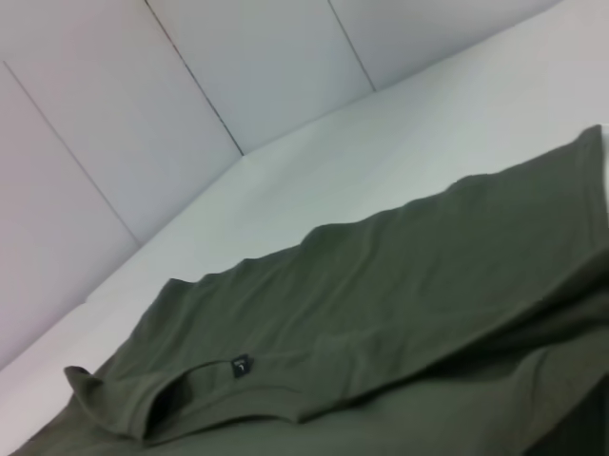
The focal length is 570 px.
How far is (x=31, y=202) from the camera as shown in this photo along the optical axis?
3.473 ft

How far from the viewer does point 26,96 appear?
1089mm

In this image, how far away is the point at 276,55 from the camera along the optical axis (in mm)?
1300

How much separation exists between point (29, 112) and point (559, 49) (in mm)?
911

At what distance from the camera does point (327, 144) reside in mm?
1068

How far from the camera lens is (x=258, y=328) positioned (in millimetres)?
512

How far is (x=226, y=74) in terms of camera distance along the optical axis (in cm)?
137.9

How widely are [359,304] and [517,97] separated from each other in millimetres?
397

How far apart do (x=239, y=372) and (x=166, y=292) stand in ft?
1.041

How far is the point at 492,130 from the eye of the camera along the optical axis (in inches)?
25.46

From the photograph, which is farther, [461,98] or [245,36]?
[245,36]

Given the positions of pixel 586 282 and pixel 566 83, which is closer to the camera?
pixel 586 282

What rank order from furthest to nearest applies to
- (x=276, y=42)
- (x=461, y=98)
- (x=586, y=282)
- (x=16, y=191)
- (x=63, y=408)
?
(x=276, y=42), (x=16, y=191), (x=461, y=98), (x=63, y=408), (x=586, y=282)

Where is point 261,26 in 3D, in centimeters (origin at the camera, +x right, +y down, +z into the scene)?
(-10.7, -45.2, 127.4)

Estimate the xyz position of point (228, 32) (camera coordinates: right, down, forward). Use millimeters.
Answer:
(-183, -451, 1315)

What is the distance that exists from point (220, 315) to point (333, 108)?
825 millimetres

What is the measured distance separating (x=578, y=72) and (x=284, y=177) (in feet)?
1.682

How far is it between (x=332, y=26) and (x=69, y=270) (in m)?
0.715

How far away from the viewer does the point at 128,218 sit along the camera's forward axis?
3.974 ft

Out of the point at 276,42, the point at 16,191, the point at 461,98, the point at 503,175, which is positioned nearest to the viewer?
the point at 503,175

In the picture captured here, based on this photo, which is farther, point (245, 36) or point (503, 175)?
point (245, 36)

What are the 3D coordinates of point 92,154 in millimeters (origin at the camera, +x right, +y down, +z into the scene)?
(-438, -156, 1173)

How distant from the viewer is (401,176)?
0.682 metres
